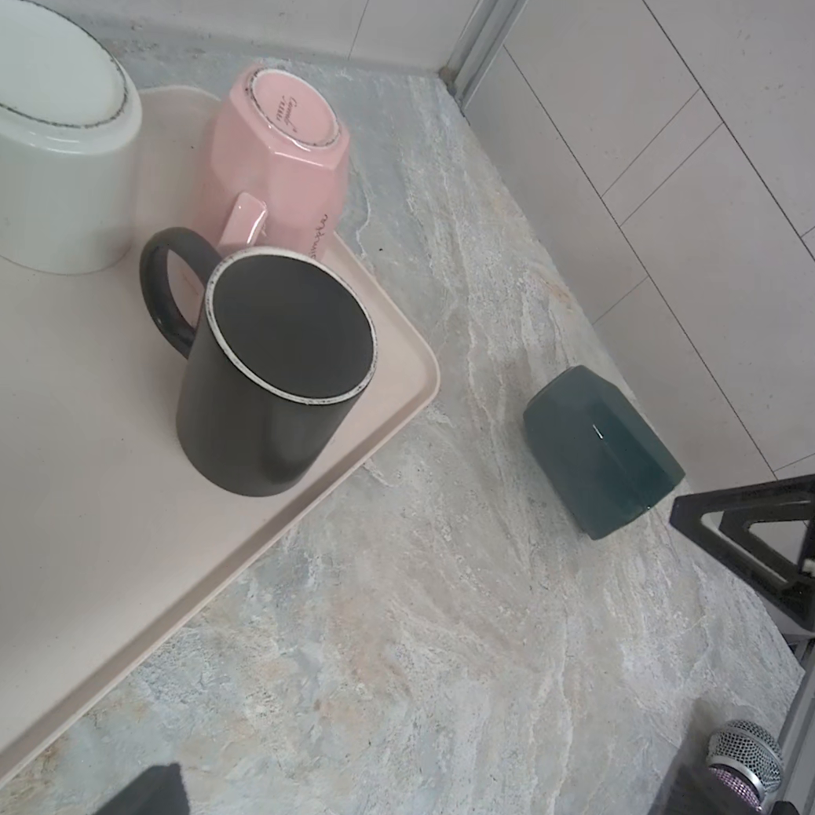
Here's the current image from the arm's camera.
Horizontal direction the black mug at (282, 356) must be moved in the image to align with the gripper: right.
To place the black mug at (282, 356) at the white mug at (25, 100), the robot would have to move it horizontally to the left in the image.
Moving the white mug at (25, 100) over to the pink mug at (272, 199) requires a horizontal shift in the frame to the right.
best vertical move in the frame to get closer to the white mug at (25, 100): up
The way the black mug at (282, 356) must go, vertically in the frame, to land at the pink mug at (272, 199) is up.
